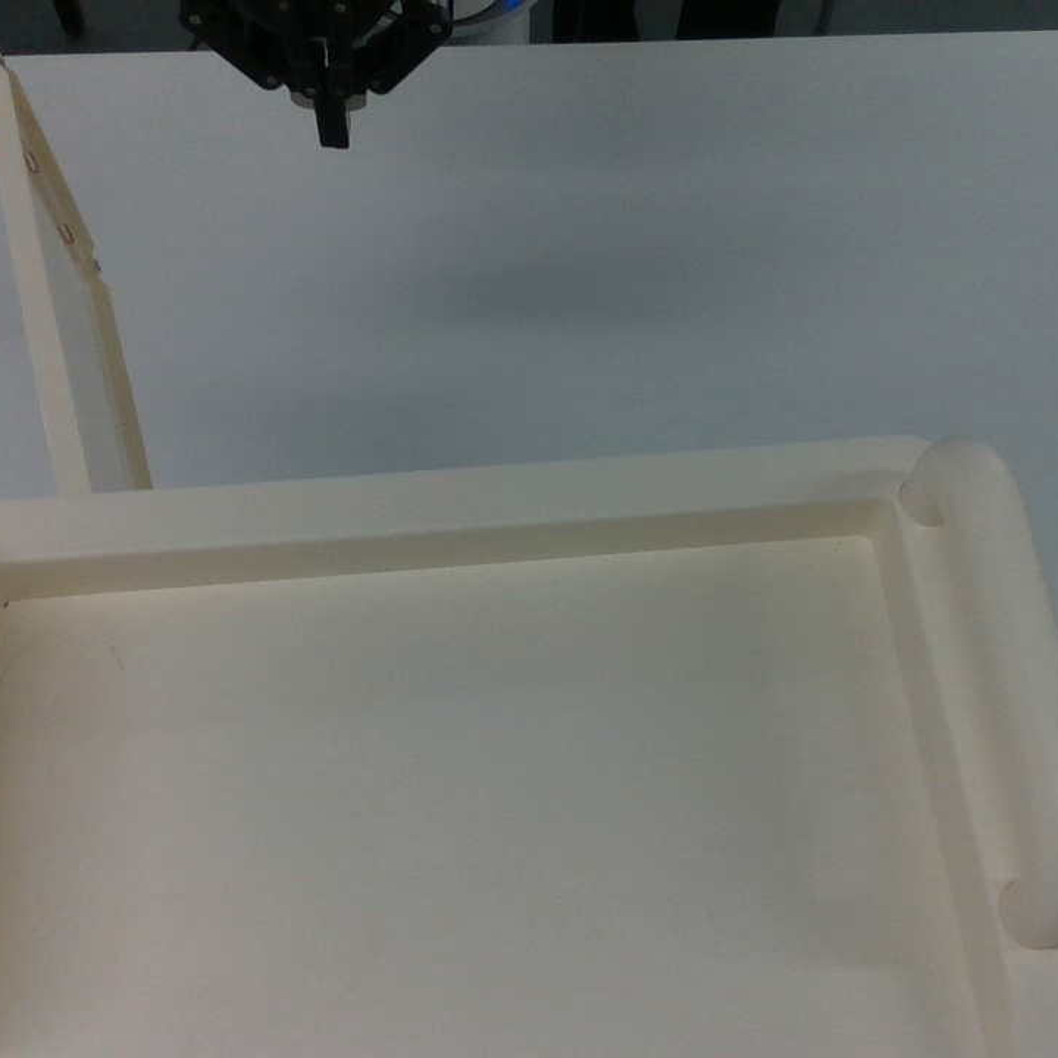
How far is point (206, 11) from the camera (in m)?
0.606
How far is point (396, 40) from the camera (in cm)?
62.7
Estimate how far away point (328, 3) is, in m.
0.595
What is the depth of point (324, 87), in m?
0.657
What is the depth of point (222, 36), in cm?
61.6
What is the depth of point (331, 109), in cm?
66.6
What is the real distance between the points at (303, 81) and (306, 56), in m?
0.024
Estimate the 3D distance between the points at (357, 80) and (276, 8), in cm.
6.6
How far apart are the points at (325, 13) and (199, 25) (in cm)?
6.0
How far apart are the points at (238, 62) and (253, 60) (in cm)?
0.8
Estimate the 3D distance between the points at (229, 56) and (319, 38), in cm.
4.6
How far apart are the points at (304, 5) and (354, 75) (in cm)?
4.7
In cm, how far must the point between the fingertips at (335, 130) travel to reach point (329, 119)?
1.5
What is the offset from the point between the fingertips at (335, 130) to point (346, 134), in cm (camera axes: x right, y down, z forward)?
0.7, 0.6, -1.3
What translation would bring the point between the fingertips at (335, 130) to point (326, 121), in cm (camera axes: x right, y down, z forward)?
-0.2, 0.1, -1.7
